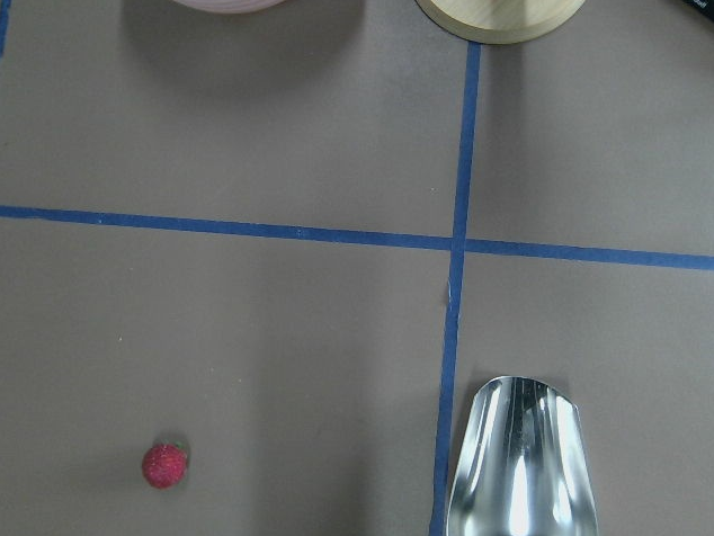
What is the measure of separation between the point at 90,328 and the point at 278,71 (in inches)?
10.03

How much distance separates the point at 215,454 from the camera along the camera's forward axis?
40.1 cm

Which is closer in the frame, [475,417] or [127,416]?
[475,417]

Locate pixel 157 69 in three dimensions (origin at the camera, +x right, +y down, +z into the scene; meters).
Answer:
(-0.164, -0.163, 0.427)

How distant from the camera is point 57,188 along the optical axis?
0.429 metres

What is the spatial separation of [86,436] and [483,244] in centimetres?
34.4

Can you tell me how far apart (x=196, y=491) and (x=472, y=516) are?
207mm

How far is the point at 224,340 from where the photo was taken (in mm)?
406

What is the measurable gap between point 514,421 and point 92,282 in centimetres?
34.2

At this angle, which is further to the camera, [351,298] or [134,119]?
[134,119]

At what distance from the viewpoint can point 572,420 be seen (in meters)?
0.364

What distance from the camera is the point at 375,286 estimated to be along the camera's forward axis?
1.302 ft

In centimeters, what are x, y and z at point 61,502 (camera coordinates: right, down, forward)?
(-23.3, 18.5, 41.0)

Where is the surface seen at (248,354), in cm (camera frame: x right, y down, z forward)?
(-8.4, 6.7, 40.3)

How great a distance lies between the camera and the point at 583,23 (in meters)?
0.395

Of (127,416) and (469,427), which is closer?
(469,427)

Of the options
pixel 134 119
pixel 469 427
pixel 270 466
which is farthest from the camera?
pixel 134 119

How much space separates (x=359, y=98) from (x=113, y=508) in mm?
373

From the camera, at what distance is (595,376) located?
377 millimetres

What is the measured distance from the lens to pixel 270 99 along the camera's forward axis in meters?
0.415

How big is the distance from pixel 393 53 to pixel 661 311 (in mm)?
279

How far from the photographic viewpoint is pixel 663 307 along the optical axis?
37.5 centimetres

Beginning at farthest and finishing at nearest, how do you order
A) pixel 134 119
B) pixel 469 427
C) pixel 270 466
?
pixel 134 119 → pixel 270 466 → pixel 469 427
